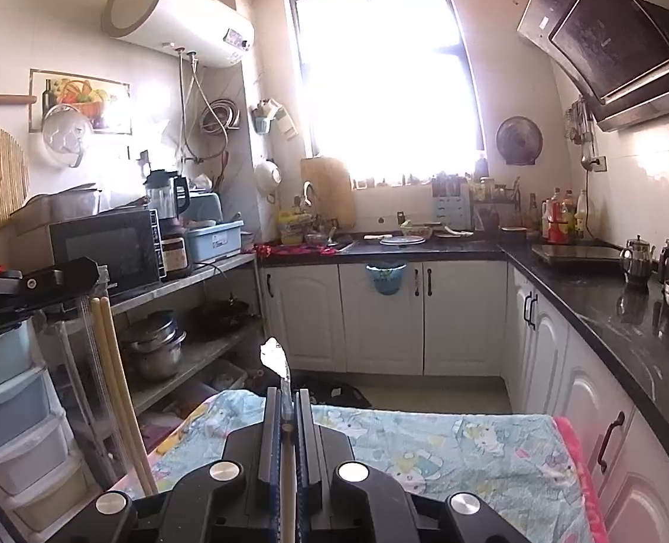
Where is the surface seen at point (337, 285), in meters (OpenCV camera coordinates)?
(0.013, 0.069, 1.795)

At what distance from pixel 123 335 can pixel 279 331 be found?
2.971 feet

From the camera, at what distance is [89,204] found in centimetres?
90.7

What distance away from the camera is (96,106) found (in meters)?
1.251

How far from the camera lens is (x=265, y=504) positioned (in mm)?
65

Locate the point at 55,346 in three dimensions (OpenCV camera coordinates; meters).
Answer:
(-0.801, 0.200, 0.807)

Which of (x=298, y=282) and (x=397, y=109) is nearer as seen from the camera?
(x=298, y=282)

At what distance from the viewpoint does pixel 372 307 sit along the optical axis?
5.795 ft

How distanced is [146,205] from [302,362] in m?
1.195

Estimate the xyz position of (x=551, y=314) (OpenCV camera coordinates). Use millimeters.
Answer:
(655, 108, 941)

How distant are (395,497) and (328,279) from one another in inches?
68.12

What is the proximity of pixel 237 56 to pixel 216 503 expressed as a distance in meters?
2.278

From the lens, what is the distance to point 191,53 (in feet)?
5.242

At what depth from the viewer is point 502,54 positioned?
1.802m

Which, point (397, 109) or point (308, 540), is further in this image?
point (397, 109)

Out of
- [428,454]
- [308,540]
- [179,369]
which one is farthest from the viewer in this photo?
[179,369]

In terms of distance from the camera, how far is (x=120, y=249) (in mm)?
1000

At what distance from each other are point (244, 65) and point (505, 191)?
67.63 inches

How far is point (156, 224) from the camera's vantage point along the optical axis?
3.969 ft

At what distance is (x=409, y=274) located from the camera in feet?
5.525

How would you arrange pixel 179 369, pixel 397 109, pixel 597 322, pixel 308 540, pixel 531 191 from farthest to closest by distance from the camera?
pixel 397 109 → pixel 531 191 → pixel 179 369 → pixel 597 322 → pixel 308 540

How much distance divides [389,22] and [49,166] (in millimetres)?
2198

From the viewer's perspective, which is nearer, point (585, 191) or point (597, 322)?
point (597, 322)
